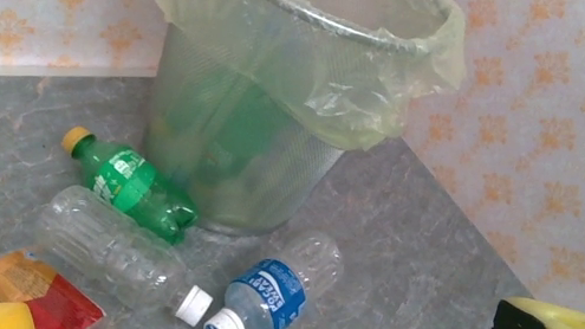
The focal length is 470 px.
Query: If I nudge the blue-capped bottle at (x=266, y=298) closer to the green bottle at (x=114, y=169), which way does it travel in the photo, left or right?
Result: Left
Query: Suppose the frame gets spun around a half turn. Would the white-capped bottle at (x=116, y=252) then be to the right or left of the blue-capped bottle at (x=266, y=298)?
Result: Right
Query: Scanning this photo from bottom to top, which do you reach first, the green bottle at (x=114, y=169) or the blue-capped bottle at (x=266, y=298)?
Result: The blue-capped bottle
